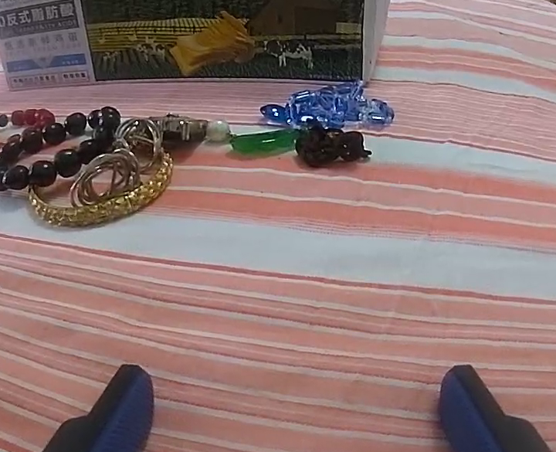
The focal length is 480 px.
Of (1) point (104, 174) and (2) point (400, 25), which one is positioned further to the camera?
(2) point (400, 25)

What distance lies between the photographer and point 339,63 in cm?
27.9

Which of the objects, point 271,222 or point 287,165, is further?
point 287,165

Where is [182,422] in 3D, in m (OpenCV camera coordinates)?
(-0.025, 0.050, 0.112)

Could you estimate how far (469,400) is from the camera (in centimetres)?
9.3

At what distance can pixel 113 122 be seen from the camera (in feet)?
0.73

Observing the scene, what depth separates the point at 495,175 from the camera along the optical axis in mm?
202

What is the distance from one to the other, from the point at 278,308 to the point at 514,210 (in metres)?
0.11

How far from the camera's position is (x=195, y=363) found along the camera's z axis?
0.417 feet

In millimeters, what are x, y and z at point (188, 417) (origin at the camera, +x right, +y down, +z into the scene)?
(-23, 49, 113)

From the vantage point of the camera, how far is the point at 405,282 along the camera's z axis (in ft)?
0.49

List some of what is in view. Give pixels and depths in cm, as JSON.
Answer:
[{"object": "green pendant", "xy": [262, 145], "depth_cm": 21.8}, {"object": "small dark charm", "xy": [332, 145], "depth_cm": 20.8}]

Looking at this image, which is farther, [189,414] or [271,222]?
[271,222]

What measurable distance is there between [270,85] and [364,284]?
18.0 cm

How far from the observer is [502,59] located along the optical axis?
34.1 centimetres

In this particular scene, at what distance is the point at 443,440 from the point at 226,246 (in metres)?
0.10

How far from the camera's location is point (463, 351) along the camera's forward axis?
12.7cm

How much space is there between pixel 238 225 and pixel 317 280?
0.134ft
